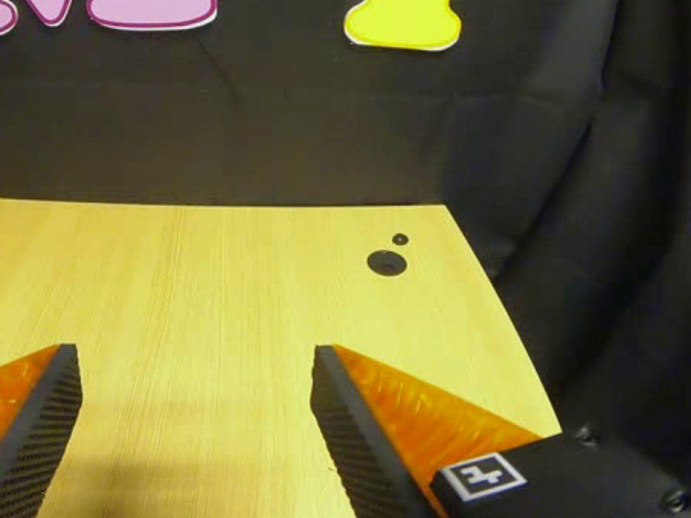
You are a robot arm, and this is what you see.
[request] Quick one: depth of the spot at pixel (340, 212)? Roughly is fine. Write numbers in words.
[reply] Sixty centimetres.
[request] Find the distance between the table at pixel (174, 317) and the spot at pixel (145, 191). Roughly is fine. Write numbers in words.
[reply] Twenty centimetres.
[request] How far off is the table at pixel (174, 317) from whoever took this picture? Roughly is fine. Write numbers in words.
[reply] Forty-four centimetres.
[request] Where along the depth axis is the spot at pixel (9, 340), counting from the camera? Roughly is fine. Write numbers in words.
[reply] Thirty-eight centimetres.
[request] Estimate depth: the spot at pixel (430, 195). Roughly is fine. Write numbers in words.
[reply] Sixty-two centimetres.
